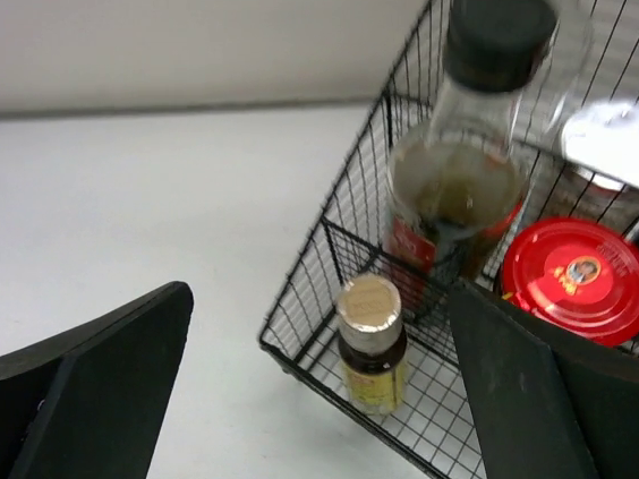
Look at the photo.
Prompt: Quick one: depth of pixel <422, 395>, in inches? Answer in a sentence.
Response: Pixel <422, 395> sits 13.6 in from the camera.

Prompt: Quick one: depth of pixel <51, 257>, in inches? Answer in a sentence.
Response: Pixel <51, 257> sits 18.6 in from the camera.

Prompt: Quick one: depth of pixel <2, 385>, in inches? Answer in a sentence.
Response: Pixel <2, 385> sits 2.7 in from the camera.

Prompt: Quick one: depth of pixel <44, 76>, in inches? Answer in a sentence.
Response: Pixel <44, 76> sits 22.0 in from the camera.

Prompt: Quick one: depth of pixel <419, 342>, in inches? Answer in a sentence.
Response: Pixel <419, 342> sits 14.1 in from the camera.

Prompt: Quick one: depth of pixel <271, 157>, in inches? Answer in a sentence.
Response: Pixel <271, 157> sits 19.5 in from the camera.

